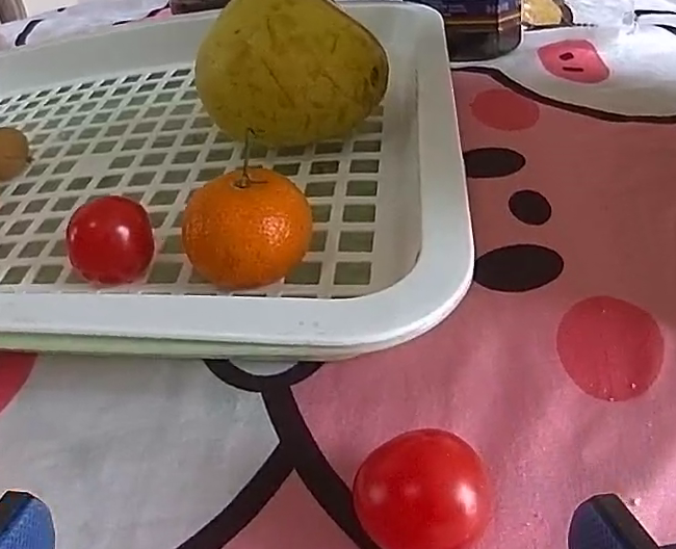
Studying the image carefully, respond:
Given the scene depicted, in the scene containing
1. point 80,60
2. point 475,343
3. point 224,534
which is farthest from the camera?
point 80,60

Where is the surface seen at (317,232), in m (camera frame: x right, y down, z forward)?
(-0.007, -0.014, 0.215)

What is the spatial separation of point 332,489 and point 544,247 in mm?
115

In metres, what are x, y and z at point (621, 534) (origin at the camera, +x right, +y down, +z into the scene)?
(0.046, 0.041, 0.089)

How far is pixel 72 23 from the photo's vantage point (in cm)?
49.1

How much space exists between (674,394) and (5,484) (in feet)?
0.641

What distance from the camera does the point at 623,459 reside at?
0.151 meters

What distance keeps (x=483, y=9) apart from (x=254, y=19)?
160mm

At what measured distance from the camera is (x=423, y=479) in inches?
5.07

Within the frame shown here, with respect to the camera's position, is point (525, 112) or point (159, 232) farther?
point (525, 112)

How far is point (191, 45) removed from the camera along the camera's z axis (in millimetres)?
345

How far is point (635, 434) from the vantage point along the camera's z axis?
15.6 cm

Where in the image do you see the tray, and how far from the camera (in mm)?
(441, 205), 181 mm

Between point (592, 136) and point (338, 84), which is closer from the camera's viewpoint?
point (338, 84)

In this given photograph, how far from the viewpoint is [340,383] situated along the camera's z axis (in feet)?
0.593

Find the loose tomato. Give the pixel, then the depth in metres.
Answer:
(422, 498), 0.127 metres

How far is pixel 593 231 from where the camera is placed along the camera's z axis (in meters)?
0.222

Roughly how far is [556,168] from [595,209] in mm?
30

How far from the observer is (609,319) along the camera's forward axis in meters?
0.188
